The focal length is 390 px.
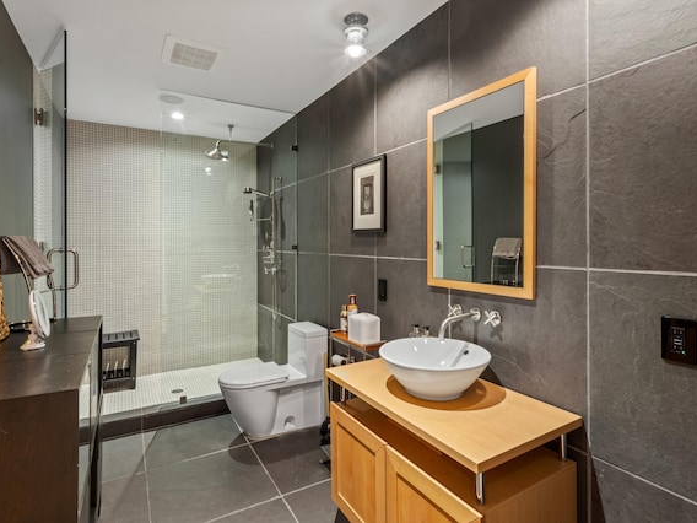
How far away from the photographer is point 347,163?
2.79 m

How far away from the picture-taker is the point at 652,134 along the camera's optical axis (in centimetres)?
119

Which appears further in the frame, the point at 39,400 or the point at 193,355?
the point at 193,355

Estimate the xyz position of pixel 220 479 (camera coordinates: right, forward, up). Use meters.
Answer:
(-0.76, 2.34, -1.29)

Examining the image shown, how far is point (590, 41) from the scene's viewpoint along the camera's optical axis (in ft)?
4.41

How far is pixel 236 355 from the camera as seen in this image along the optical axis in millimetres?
3580

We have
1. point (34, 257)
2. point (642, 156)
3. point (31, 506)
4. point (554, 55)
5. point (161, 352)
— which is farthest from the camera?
point (161, 352)

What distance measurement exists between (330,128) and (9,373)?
2.43 meters

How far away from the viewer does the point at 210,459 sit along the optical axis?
101 inches

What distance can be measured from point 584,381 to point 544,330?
21 cm

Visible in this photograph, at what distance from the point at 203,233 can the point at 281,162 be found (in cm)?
95

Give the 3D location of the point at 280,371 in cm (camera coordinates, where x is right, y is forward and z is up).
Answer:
(-50, 290, -81)

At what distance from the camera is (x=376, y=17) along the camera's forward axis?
2043 millimetres

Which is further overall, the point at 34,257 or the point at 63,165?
the point at 63,165

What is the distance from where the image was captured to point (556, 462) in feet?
4.53

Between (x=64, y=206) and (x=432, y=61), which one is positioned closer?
(x=432, y=61)

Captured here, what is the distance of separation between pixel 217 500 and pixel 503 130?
2347mm

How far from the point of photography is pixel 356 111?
8.75 feet

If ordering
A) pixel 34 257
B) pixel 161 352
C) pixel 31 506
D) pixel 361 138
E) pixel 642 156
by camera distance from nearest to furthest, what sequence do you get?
pixel 31 506 → pixel 642 156 → pixel 34 257 → pixel 361 138 → pixel 161 352

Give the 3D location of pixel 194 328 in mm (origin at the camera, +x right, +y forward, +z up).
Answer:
(-1326, 3396, -575)

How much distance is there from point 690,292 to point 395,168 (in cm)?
151

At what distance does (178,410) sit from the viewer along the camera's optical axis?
3.09 metres

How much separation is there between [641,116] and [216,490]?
261cm
